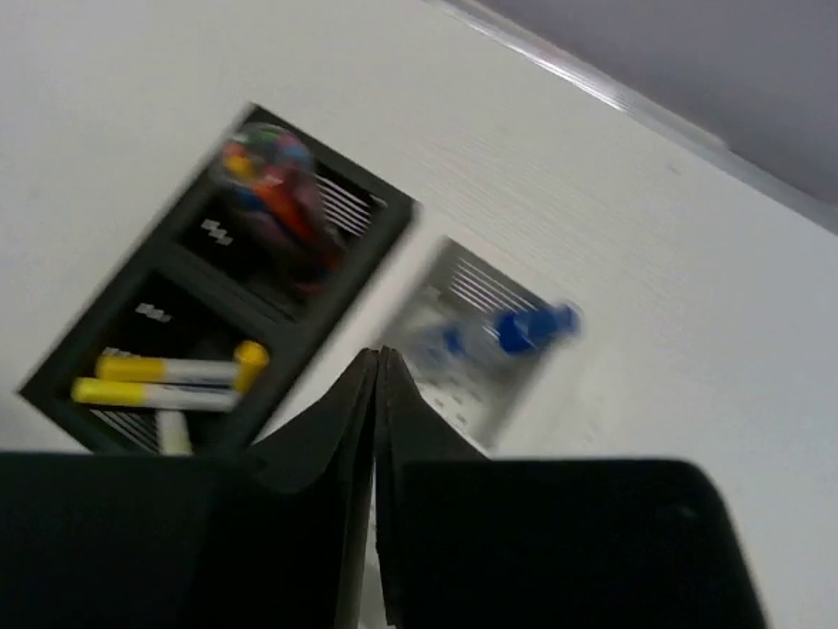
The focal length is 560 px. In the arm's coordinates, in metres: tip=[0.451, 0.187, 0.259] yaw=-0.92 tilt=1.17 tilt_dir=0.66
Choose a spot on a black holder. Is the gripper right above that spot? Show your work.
Black holder: pixel (198, 291)
Where the gripper would land: (398, 424)
Error right in the picture ≈ -0.097 m
Error up in the picture ≈ 0.054 m
Picture right, in the arm's axes = (cos(yaw), sin(yaw)) = (cos(-0.92), sin(-0.92)) = (0.606, -0.796)
Picture up, in the arm's axes = (-sin(yaw), cos(yaw)) = (0.796, 0.606)
Move = error right × picture right + error up × picture up = -0.097 × (0.606, -0.796) + 0.054 × (0.796, 0.606) = (-0.016, 0.110) m
Target = tip + move = (0.451, 0.187) + (-0.016, 0.110) = (0.435, 0.297) m
Length of the move = √((-0.016)² + 0.110²) = 0.111 m
Lined up (within 0.02 m)? 0.111 ≥ 0.02, so no
